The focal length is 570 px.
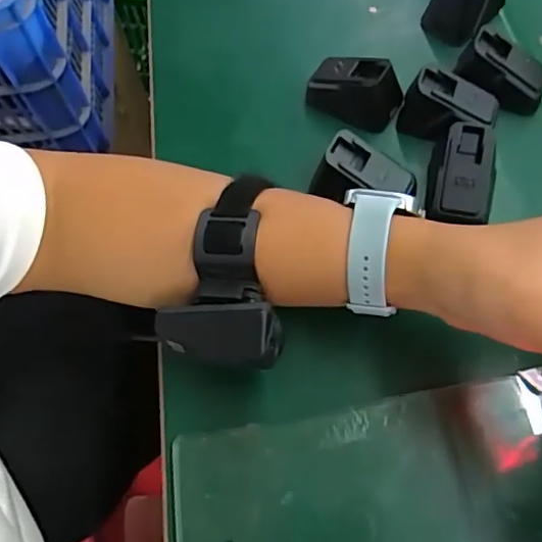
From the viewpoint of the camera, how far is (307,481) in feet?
1.082

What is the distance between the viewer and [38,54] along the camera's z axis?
62.1cm

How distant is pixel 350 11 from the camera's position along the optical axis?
47.8 cm

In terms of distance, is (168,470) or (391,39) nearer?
(168,470)

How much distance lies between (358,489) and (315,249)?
0.437ft

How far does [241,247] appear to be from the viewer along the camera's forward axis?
1.012 feet

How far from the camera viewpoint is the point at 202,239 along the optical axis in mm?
316

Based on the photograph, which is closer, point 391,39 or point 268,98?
point 391,39

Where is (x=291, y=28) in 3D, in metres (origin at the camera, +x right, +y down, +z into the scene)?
(0.018, -0.212, 0.480)

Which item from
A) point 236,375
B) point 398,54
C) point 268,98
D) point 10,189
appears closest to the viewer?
point 10,189

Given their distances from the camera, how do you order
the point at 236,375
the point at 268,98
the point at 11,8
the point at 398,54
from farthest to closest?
1. the point at 11,8
2. the point at 268,98
3. the point at 398,54
4. the point at 236,375

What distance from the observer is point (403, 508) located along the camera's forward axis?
0.317 metres

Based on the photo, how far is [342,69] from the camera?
409mm

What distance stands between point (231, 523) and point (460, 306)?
0.175 meters

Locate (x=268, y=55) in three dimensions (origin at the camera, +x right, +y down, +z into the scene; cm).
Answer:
(-0.1, -19.0, 48.6)

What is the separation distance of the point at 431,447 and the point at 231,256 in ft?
0.503

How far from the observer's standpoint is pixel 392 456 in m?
0.326

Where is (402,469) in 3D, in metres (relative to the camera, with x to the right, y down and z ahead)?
(0.073, 0.108, 0.323)

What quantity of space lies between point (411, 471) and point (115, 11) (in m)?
0.968

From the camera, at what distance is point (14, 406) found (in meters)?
0.505

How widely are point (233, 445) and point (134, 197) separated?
0.153m

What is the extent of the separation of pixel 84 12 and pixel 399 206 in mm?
728
